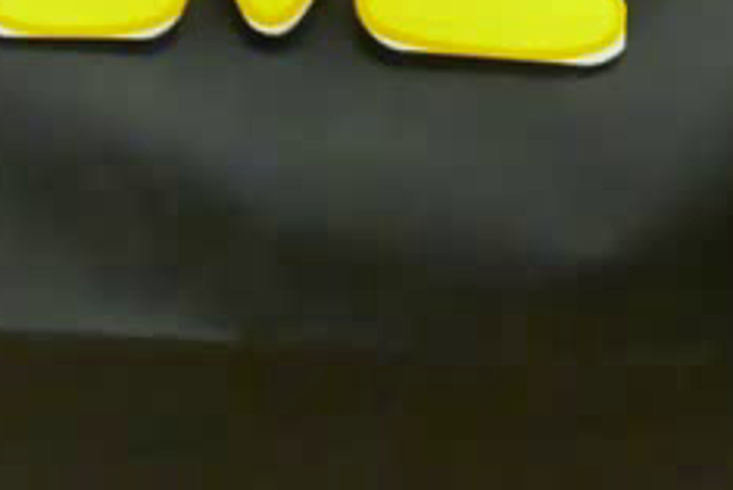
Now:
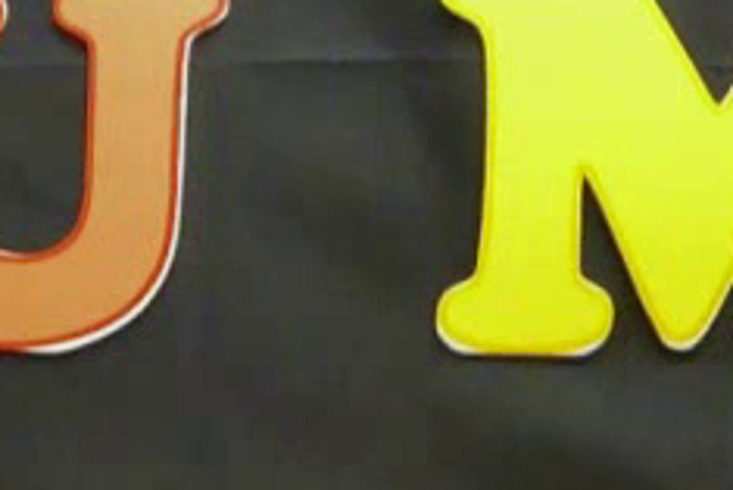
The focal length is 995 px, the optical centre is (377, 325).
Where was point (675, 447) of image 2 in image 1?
[265, 157]
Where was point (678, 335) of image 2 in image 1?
[269, 17]
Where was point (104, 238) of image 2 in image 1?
out of view
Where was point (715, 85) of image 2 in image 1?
out of view
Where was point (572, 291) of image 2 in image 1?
out of view
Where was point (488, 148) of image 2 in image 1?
out of view
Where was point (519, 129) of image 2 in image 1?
out of view
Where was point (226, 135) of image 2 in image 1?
out of view
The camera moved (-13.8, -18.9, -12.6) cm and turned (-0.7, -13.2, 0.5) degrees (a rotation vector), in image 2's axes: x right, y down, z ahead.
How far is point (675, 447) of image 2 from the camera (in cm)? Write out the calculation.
Match in image 1: (265, 157)
Lens distortion: too large to triangulate
Depth by eye ≈ 62.5 cm
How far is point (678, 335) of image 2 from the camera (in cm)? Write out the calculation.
Match in image 1: (269, 17)
Lens distortion: too large to triangulate
Depth by eye ≈ 61.3 cm
